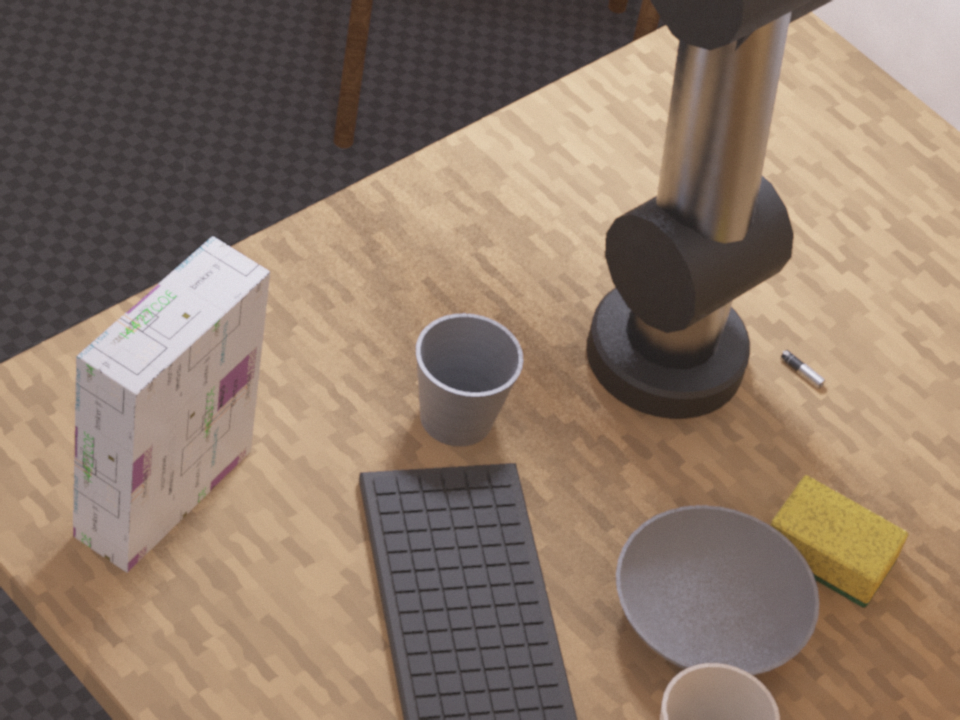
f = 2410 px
1. Estimate the camera's range to the box seen at 167,402. Answer in m. Round it.
1.8 m.
2. How far back from the lens is the bowl seen at 717,589? Answer in m. Round it.
1.9 m.
3. what is distance of the sponge seen at 840,540 to the camera
Answer in m. Round it.
1.9 m.
4. Report the depth value at the surface at 641,666. Answer in m. Round it.
1.9 m.
5. How far does the battery seen at 802,369 lie from the point of view of this shot? Answer in m. Round it.
2.1 m.
